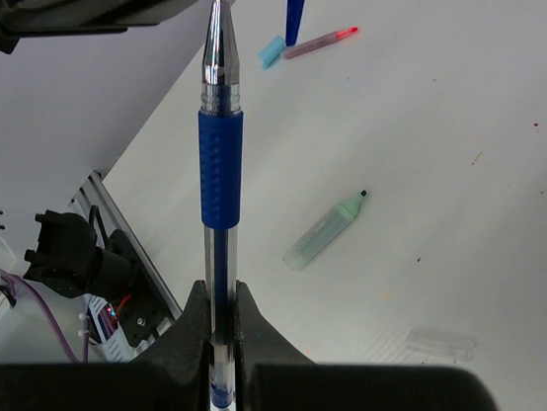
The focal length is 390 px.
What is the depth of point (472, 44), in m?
0.358
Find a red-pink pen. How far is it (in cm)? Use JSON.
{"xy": [331, 39], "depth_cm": 46.9}
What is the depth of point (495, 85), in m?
0.330
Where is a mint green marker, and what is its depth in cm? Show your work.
Position in the image: (344, 212)
Edges: (288, 266), (366, 191)
Apparent size = √((366 − 288)² + (266 − 191)²) = 108 px
Physical size ≈ 10.3 cm
Distance from the camera = focal length × physical size ÷ apparent size = 390 × 10.3 ÷ 108 = 37.2 cm
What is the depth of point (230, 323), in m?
0.118
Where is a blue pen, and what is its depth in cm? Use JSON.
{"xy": [221, 114], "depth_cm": 8.3}
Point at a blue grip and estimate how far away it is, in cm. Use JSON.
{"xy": [218, 132], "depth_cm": 8.6}
